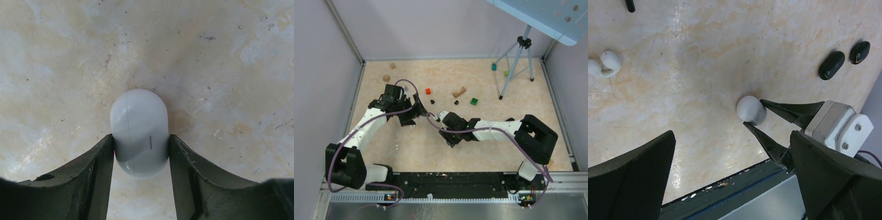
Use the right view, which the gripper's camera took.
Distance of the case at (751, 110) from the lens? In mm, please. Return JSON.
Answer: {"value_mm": 311}
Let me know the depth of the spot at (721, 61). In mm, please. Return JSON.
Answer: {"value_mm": 255}
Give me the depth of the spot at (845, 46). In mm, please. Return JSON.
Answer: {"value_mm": 431}
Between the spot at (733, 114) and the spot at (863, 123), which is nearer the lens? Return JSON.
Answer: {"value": "spot at (863, 123)"}
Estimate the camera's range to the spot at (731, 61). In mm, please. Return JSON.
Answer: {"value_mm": 266}
